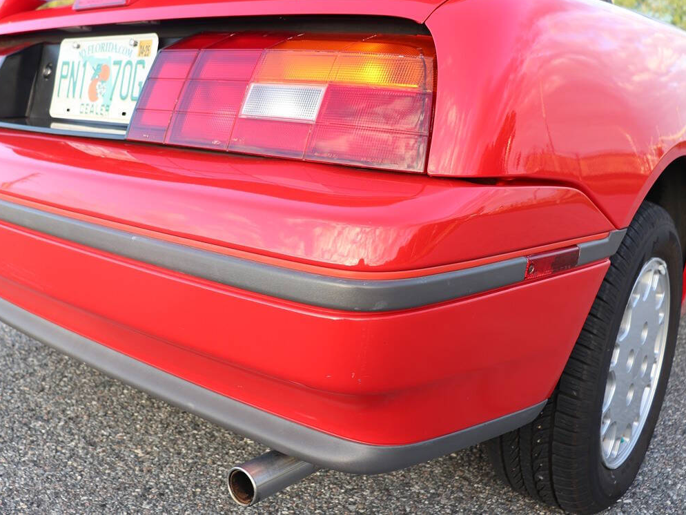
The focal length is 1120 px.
Measured side to side, is the exhaust pipe larger than 0.43 ft?
a) No
b) Yes

a) No

between the exhaust pipe and the license plate seen at column 101, row 76 which is further from camera
a) the license plate
b) the exhaust pipe

a) the license plate

distance from camera to the clear reverse light lens seen at column 283, row 101?
a) 4 ft
b) 5 ft

b) 5 ft

